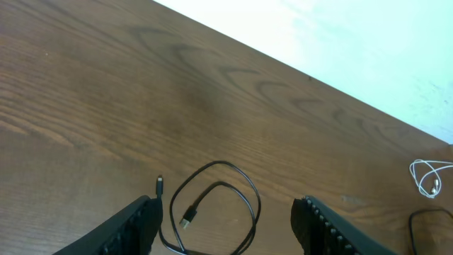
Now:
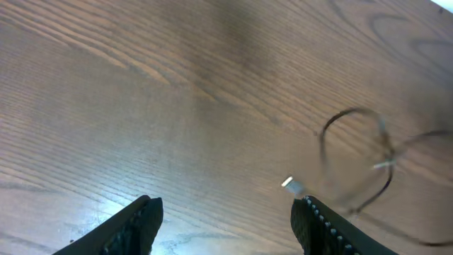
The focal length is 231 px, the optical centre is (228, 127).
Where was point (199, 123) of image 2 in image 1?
[104, 181]
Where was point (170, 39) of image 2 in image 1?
[76, 106]
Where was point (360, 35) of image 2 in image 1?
[251, 97]
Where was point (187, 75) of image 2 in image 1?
[93, 137]
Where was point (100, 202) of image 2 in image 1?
out of view
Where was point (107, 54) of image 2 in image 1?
[6, 122]
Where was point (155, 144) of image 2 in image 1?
[53, 206]
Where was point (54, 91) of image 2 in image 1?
out of view
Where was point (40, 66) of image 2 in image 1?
out of view
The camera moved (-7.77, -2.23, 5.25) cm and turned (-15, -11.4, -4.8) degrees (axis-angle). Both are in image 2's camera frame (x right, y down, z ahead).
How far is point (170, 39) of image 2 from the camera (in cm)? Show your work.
Same point in image 1: (76, 106)
Lens distortion: small
Without the rotation = (76, 106) rotated by (15, 11.4, 4.8) degrees = (132, 37)
Disparity in x = 132 - 170 = -38 px
Pixels from centre = 132 - 228 = -96 px
Depth = (focal length * move right - pixels from centre * move ahead) / disparity = (231 * (-7.77) - (-96) * 5.25) / (-38) = (-1794.87 - (-504)) / (-38) = -1290.87 / (-38) = 34.0 cm
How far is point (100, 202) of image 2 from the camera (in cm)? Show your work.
Same point in image 1: out of view, so can't triangulate
Depth by eye: about 30.3 cm
